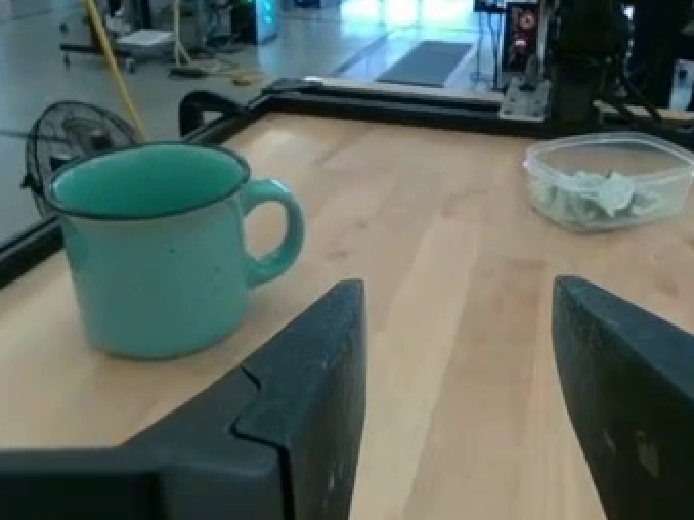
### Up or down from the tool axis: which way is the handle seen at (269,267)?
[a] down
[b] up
[a]

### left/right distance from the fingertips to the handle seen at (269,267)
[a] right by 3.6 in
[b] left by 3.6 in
[b]

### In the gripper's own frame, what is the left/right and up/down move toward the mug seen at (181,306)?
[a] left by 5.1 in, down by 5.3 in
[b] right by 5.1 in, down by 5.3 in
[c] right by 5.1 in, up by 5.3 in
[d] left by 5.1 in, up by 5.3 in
[a]

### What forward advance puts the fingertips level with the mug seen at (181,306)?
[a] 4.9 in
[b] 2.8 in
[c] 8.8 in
[c]

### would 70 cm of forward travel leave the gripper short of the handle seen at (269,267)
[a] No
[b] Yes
[a]

